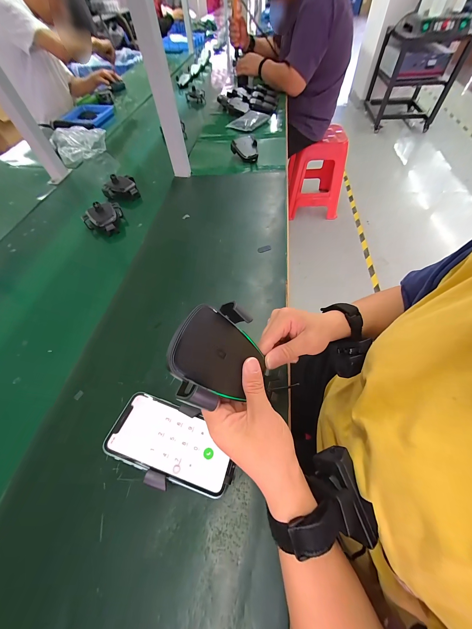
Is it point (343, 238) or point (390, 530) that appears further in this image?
point (343, 238)

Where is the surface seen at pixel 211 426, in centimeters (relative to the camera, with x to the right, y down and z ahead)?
(-2.1, 9.8, 19.9)

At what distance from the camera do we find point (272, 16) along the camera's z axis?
1.767 metres

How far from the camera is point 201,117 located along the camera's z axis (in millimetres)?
1041

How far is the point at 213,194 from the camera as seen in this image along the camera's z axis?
0.641 m

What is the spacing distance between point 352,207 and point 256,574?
1906 millimetres

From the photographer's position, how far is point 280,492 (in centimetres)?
18.6

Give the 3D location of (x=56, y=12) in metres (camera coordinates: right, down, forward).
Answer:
(-0.692, -1.166, 0.876)

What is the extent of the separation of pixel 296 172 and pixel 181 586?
1706 mm

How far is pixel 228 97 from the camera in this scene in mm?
916

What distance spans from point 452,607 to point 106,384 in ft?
1.332

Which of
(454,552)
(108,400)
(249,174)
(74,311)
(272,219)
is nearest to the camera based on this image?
(454,552)

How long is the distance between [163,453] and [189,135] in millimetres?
1068

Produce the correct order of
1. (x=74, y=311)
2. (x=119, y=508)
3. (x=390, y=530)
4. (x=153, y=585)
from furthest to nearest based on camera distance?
(x=74, y=311) → (x=119, y=508) → (x=153, y=585) → (x=390, y=530)

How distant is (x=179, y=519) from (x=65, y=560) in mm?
125

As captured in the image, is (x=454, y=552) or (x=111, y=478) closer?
(x=454, y=552)

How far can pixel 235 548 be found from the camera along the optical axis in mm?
248

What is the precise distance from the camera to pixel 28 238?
1.876 ft

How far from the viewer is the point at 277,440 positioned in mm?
192

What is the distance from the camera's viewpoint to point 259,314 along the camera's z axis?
41.6 cm

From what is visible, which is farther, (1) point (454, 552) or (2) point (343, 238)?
(2) point (343, 238)

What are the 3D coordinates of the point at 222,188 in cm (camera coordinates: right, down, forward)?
(-3.9, -36.6, 66.0)

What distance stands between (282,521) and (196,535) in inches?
5.47
